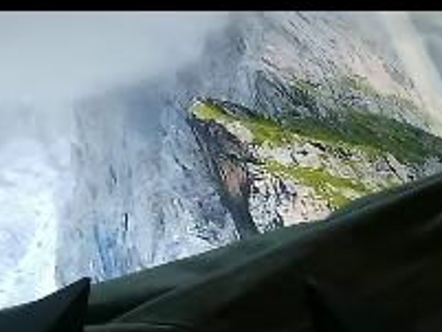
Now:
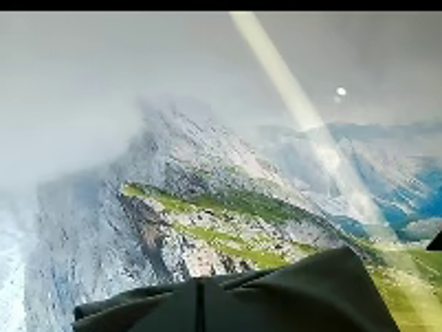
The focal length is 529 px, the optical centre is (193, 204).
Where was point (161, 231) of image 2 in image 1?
[249, 173]
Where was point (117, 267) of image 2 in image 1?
[186, 224]
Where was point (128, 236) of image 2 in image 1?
[202, 179]
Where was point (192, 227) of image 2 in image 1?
[293, 167]
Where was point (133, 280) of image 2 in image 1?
[207, 243]
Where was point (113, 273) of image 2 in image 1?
[180, 234]
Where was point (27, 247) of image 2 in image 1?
[61, 193]
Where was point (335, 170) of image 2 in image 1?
out of view
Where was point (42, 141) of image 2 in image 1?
[81, 36]
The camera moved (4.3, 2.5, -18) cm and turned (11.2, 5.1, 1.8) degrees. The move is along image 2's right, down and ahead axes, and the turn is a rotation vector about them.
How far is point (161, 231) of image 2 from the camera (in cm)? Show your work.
Match in image 1: (249, 173)
Lens distortion: small
Corrected for the turn = (249, 173) rotated by (-11.2, -5.1, -1.8) degrees = (202, 276)
Shift in y = 276 − 231 = 45 px
Pixels from centre = 276 − 204 = 72 px
Depth = (focal length × move down − pixels from centre × move ahead) ÷ shift = (529 × 2.5 − 72 × (-18)) ÷ 45 = (1322.5 − (-1296)) ÷ 45 = 2618.5 ÷ 45 = 58.2 cm
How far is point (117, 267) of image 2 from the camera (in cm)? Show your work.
Match in image 1: (186, 224)
Lens distortion: small
Corrected for the turn = (186, 224) rotated by (-11.2, -5.1, -1.8) degrees = (140, 331)
Shift in y = 331 − 267 = 64 px
Pixels from centre = 331 − 204 = 127 px
Depth = (focal length × move down − pixels from centre × move ahead) ÷ shift = (529 × 2.5 − 127 × (-18)) ÷ 64 = (1322.5 − (-2286)) ÷ 64 = 3608.5 ÷ 64 = 56.4 cm
